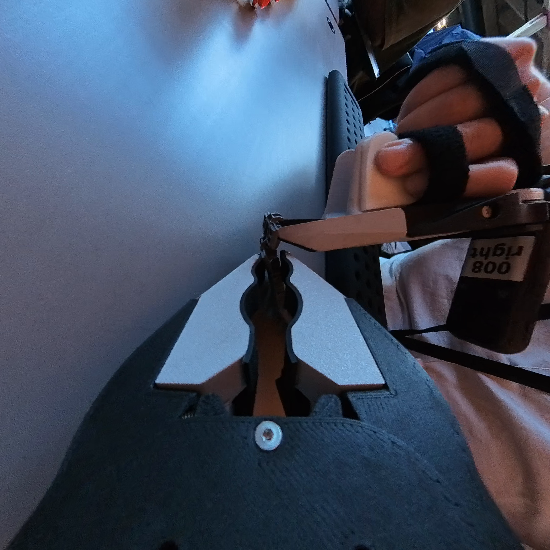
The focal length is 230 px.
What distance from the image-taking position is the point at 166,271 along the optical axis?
4.58 inches

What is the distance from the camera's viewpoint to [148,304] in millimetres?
106

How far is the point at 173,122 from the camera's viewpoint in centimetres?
14.2

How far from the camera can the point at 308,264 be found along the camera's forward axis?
0.697 feet

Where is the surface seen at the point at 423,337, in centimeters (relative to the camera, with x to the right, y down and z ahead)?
(18.1, 7.6, 28.2)

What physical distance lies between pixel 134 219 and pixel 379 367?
0.121 meters

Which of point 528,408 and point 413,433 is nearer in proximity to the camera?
point 413,433

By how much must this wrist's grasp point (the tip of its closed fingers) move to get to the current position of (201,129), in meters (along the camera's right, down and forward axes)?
(-0.050, -0.084, 0.004)

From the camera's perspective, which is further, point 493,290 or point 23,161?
point 493,290

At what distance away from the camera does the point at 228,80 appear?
0.193 meters

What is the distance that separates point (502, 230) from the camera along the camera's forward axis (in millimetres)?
139

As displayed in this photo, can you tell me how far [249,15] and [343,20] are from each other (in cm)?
81.1

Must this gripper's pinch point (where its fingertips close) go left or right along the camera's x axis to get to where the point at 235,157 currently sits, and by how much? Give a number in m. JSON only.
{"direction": "left", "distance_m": 0.029}

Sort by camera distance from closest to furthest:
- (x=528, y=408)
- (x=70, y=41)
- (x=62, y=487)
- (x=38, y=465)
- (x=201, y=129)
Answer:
1. (x=62, y=487)
2. (x=38, y=465)
3. (x=70, y=41)
4. (x=201, y=129)
5. (x=528, y=408)

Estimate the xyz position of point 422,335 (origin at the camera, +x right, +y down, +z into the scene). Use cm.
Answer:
(18.1, 7.5, 28.3)

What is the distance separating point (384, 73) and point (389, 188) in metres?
1.265

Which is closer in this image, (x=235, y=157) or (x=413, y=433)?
(x=413, y=433)

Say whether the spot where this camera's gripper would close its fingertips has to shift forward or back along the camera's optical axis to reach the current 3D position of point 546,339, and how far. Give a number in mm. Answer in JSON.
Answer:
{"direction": "forward", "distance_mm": 67}

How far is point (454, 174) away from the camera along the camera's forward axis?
0.363 feet

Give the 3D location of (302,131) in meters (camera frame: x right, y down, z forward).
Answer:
(0.032, -0.169, 0.273)

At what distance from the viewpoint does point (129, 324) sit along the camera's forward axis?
0.099 meters

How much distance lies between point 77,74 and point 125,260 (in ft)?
0.302

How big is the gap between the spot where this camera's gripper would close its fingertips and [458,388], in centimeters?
26.3

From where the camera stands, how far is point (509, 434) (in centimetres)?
21.6

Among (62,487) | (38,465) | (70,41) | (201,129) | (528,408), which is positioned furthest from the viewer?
(528,408)

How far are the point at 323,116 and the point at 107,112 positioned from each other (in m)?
0.312

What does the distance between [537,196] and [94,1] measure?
26.1 centimetres
